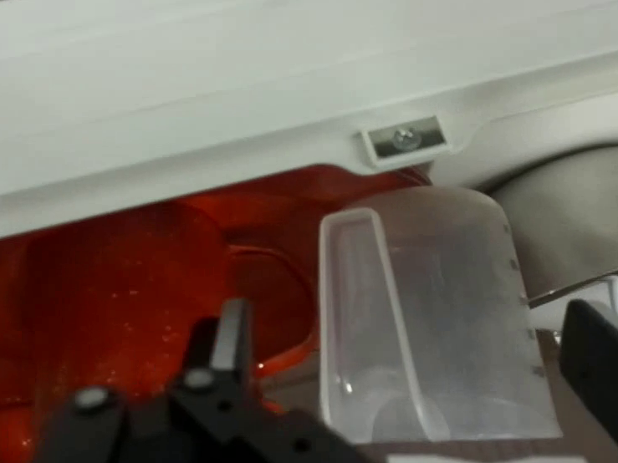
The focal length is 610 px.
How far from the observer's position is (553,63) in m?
0.165

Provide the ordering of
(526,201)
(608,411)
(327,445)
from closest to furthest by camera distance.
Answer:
(327,445) → (608,411) → (526,201)

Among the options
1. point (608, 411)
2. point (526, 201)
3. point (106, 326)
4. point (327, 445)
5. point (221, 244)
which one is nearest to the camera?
point (327, 445)

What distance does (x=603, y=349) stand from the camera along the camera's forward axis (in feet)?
0.466

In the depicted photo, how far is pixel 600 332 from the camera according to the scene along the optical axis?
14.4cm

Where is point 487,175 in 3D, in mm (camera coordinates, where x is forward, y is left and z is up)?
(311, -89, 28)

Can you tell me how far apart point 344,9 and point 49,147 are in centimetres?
8.2

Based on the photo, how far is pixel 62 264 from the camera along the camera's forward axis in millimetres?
214

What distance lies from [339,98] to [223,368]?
0.248ft

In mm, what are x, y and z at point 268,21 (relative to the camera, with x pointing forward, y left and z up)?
(160, 10, 54)

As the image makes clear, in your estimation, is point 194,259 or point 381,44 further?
point 194,259

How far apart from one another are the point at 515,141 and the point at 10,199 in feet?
0.734

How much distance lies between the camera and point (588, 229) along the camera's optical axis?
0.271 m

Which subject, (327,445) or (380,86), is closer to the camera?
(327,445)

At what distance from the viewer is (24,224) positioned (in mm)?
154

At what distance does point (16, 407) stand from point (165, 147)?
259 mm

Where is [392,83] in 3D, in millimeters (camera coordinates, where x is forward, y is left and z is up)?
(160, -21, 38)

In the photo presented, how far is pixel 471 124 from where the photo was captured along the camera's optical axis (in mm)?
164

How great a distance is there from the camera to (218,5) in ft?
0.523

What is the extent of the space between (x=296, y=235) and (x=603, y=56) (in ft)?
0.426

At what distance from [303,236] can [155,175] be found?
0.351 feet

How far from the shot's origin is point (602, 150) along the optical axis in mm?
301

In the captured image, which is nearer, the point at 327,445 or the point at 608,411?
the point at 327,445
